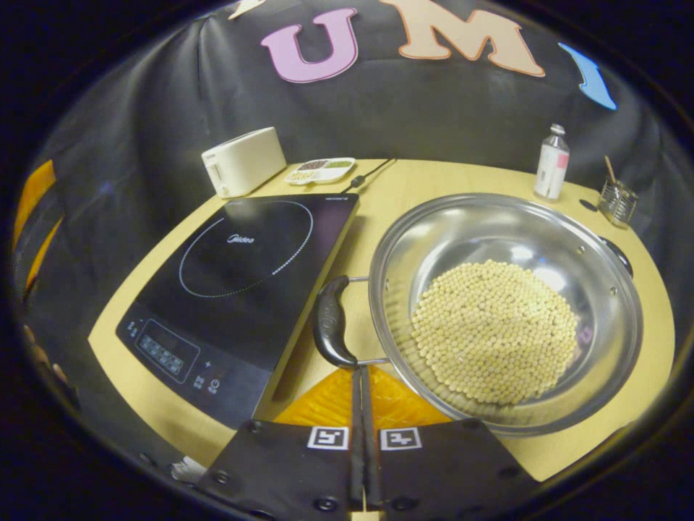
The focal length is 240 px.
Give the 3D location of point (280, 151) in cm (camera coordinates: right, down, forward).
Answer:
(-20.1, -36.7, 60.3)

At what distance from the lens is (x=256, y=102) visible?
481 millimetres

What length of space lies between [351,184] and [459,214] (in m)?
0.240

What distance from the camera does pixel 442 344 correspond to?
0.185 metres

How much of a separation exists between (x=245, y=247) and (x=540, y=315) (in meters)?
0.354

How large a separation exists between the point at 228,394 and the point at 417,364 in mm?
159

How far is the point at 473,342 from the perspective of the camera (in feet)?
0.587

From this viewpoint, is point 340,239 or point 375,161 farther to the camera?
point 375,161

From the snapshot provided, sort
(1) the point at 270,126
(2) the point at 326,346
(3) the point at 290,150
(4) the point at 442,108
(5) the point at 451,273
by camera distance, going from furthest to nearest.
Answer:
(3) the point at 290,150
(1) the point at 270,126
(4) the point at 442,108
(5) the point at 451,273
(2) the point at 326,346

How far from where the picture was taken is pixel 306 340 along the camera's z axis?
220mm

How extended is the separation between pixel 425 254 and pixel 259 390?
0.217 meters

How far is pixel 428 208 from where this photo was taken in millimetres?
236

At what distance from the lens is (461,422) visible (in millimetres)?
58

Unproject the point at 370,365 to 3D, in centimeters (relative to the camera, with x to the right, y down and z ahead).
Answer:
(1.4, 7.2, 12.8)

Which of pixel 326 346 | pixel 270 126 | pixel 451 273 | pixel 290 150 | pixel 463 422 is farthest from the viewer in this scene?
pixel 290 150

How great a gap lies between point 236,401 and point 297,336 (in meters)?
0.082

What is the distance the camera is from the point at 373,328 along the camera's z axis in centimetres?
22.4

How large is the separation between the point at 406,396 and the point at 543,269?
243 mm

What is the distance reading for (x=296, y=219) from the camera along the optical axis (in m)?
0.302

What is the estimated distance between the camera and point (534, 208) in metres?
0.205

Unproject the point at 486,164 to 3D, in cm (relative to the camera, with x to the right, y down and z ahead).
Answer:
(37.2, -29.9, 49.5)

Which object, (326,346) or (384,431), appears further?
(326,346)

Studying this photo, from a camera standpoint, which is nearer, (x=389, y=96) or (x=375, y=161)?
(x=389, y=96)
